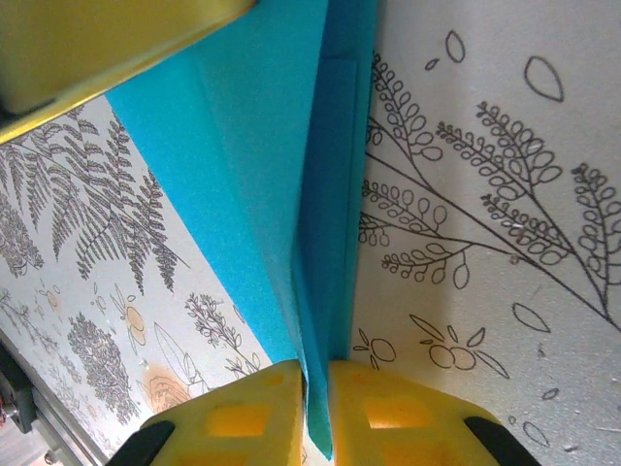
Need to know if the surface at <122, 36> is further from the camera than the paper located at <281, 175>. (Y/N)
N
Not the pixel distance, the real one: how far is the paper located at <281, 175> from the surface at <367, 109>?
22 mm
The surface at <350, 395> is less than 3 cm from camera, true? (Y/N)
N
